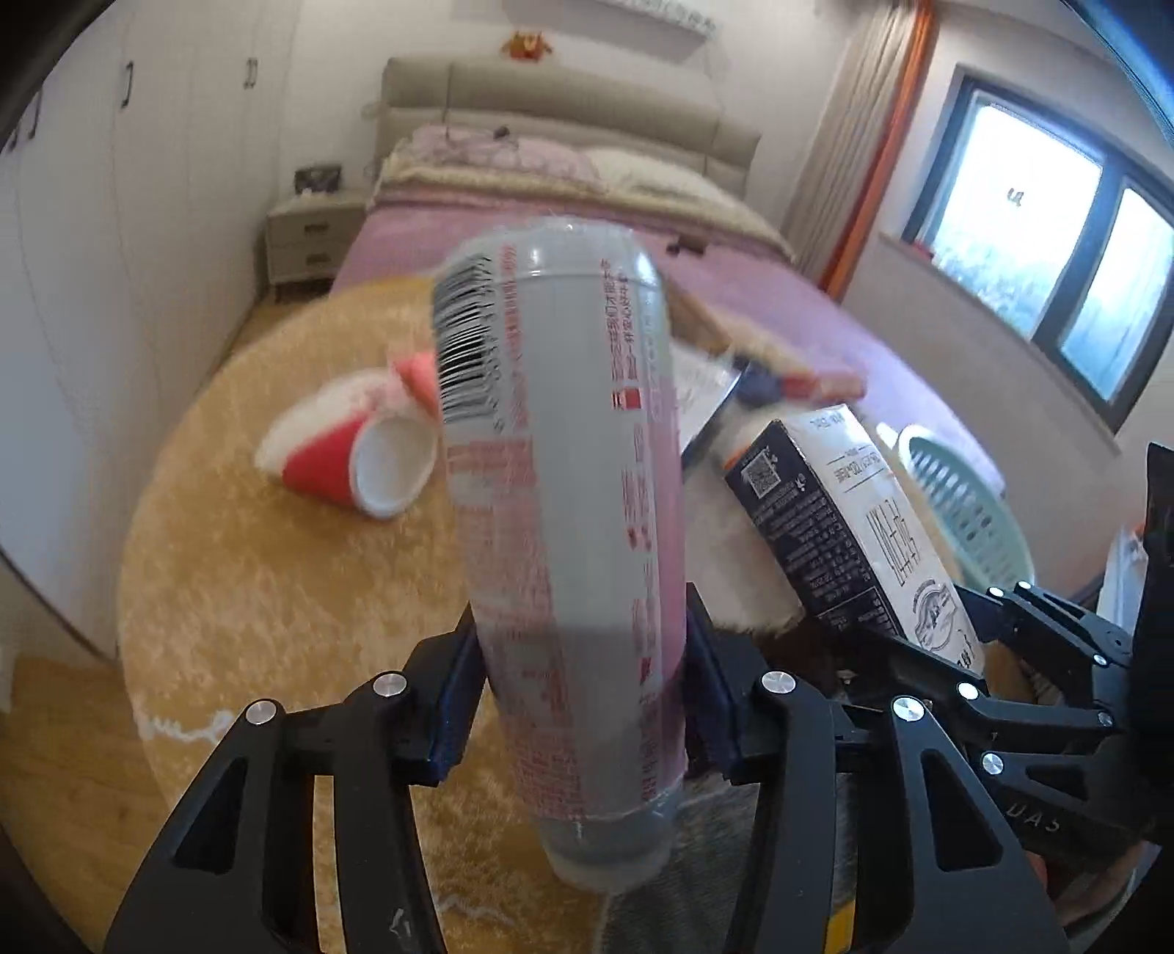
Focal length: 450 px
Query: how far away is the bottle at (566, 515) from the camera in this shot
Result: Roughly 81 millimetres.
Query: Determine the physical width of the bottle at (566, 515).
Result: Roughly 45 millimetres.
